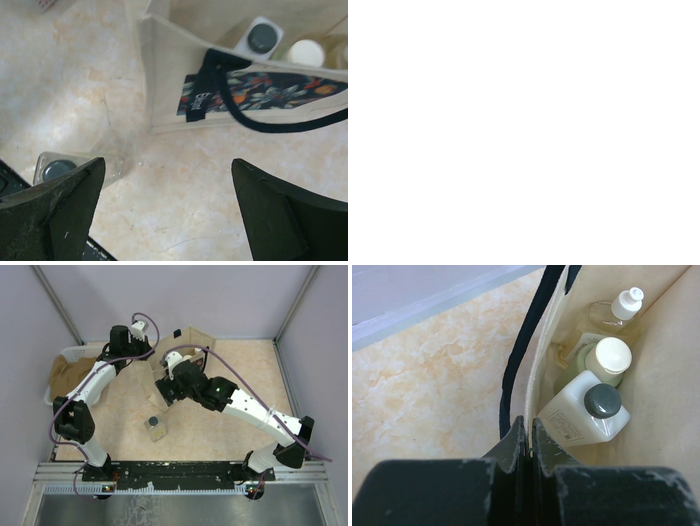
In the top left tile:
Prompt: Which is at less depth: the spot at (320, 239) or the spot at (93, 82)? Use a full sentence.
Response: When the spot at (320, 239) and the spot at (93, 82) are compared by distance to the camera, the closer is the spot at (320, 239).

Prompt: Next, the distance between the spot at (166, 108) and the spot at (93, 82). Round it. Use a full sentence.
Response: The distance of the spot at (166, 108) from the spot at (93, 82) is about 0.17 metres.

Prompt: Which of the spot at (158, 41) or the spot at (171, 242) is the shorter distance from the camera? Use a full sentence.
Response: Of the two, the spot at (158, 41) and the spot at (171, 242), the one nearest the camera is the spot at (158, 41).

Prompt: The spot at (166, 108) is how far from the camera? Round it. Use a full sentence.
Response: Judging by eye, the spot at (166, 108) is 0.37 metres from the camera.

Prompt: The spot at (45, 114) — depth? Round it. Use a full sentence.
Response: In camera coordinates, the spot at (45, 114) has a depth of 0.42 metres.

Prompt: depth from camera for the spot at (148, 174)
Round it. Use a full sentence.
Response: In camera coordinates, the spot at (148, 174) has a depth of 0.41 metres.

